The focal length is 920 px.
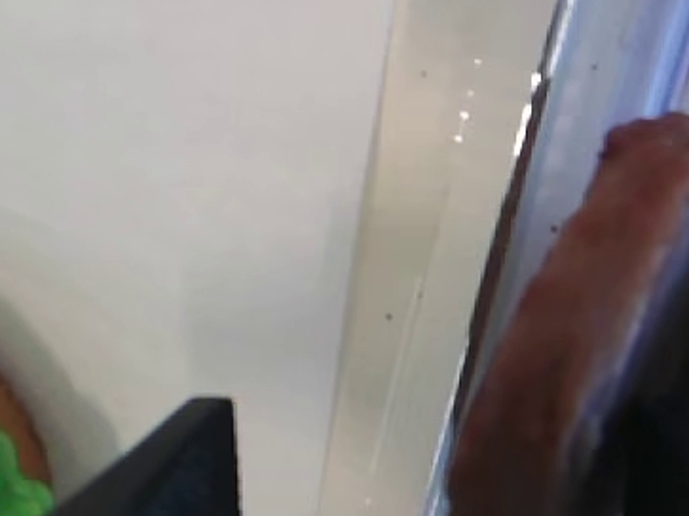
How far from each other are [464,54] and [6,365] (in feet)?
0.362

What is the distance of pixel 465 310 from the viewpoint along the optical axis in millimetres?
185

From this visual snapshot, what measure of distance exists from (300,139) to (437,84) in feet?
0.092

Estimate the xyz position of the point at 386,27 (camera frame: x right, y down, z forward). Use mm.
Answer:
(8, -43, 171)

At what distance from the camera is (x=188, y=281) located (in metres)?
0.187

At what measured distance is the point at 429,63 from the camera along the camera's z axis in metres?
0.173

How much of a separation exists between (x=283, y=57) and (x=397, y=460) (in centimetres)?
8.5

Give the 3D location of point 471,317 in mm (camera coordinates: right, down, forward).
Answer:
(26, 12, 185)

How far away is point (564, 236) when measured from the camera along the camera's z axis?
0.109m

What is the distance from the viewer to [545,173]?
0.178 metres

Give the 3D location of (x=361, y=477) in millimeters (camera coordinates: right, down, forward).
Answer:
(4, 46, 196)

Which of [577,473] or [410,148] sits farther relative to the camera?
[410,148]

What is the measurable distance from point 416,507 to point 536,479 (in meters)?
0.101

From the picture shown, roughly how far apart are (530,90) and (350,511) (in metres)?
0.096

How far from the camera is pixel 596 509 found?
0.368 ft

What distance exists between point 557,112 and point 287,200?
0.055 metres

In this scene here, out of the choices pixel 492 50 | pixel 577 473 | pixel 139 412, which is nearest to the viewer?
pixel 577 473

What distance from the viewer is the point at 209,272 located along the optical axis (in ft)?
0.612

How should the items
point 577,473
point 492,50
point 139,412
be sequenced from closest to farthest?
point 577,473 → point 492,50 → point 139,412

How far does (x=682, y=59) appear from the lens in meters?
0.171

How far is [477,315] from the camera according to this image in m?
0.185

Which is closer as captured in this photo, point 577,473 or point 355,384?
point 577,473
